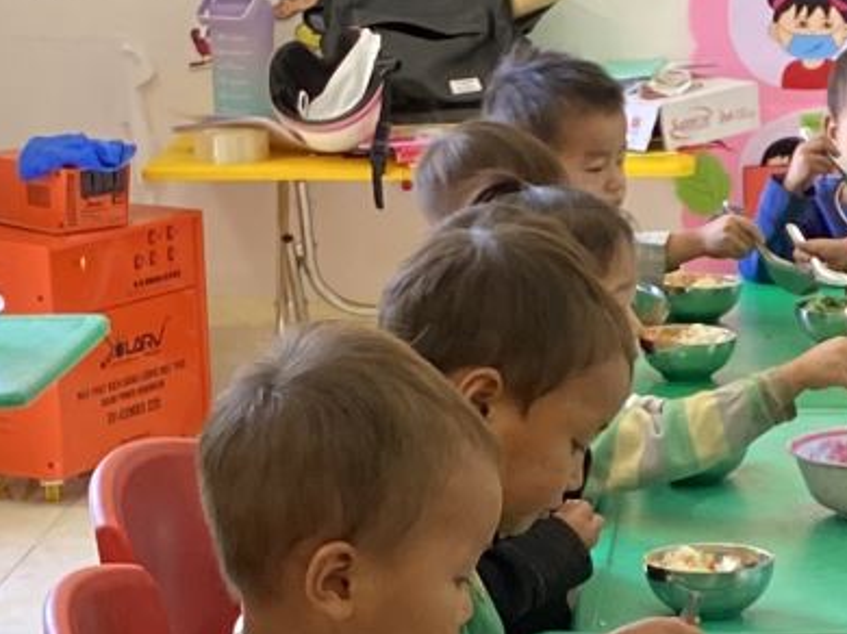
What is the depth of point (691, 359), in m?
3.852
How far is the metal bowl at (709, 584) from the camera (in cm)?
275.2
